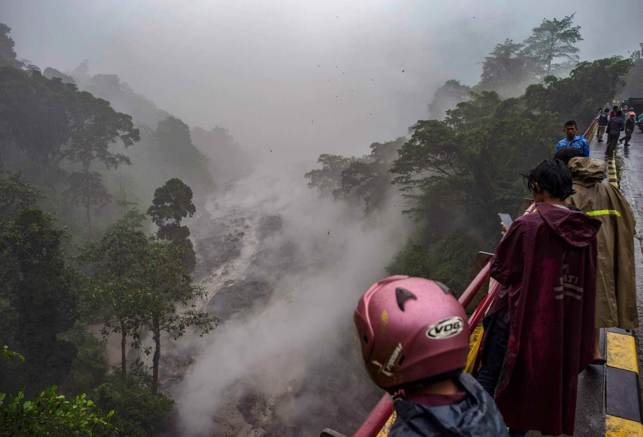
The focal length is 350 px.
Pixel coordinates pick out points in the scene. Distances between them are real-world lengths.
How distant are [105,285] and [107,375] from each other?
21.9ft

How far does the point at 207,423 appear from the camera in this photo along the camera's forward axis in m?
17.1

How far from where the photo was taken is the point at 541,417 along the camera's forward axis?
2.15 metres

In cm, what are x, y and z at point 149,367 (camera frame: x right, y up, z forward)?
(-975, -847, 2008)

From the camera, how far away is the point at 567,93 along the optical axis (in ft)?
81.4

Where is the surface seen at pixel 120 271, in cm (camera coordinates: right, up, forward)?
(-934, -248, 1648)

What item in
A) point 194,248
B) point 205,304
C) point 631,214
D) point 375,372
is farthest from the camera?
point 194,248

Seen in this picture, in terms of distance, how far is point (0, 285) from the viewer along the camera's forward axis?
51.9ft

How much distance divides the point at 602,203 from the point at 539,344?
1673mm

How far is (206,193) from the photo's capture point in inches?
2056

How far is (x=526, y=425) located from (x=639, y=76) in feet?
220

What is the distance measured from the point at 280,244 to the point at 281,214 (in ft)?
27.4

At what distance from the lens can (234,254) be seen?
34.4m

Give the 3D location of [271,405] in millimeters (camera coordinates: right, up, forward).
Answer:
(-2626, -9798, 18562)

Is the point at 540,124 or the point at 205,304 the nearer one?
the point at 540,124

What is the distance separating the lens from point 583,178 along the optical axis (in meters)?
3.07

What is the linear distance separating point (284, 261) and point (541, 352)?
3251 cm

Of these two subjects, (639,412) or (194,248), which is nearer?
(639,412)

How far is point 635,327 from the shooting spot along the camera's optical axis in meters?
2.91

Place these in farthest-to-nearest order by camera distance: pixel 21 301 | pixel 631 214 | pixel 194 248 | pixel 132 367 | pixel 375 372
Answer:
pixel 194 248, pixel 132 367, pixel 21 301, pixel 631 214, pixel 375 372

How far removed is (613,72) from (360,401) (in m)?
26.4

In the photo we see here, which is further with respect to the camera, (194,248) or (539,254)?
(194,248)

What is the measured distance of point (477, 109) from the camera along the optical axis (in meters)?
27.9
